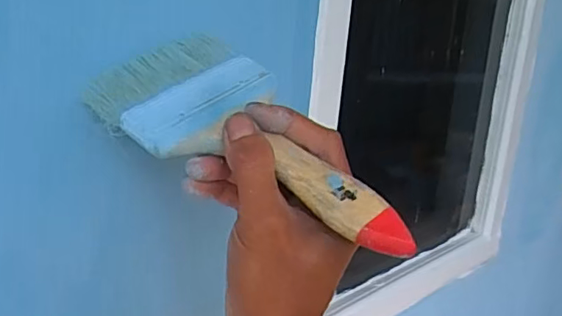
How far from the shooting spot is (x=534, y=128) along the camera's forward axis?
3.503 feet

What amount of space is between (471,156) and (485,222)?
0.114 meters

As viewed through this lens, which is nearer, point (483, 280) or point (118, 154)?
point (118, 154)

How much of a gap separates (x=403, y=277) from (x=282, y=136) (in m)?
0.522

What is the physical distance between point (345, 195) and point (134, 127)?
12.0cm

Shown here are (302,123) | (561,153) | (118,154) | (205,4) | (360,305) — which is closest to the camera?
(302,123)

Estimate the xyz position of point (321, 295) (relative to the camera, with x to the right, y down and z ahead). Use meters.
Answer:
(0.020, 0.068, 0.271)

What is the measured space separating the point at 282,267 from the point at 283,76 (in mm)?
228

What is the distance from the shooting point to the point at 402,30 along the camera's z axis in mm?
975

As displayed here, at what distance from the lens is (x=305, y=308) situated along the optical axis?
10.50 inches

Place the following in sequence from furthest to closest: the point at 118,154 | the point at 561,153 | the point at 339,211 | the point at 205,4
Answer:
the point at 561,153
the point at 205,4
the point at 118,154
the point at 339,211

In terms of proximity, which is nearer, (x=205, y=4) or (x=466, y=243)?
(x=205, y=4)

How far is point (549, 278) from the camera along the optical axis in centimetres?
134.6

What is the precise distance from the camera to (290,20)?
453 mm

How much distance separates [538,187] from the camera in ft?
3.756

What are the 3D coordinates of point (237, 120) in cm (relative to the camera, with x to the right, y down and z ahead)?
(-2.3, -2.0, 28.4)

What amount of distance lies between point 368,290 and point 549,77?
61.3 cm

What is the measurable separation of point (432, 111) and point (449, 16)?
0.163 m

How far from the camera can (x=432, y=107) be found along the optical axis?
0.966 m

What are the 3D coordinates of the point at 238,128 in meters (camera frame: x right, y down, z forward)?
(-0.022, -0.015, 0.282)

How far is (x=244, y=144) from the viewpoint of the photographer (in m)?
0.276

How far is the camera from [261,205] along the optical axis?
0.870 feet

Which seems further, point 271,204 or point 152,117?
point 152,117
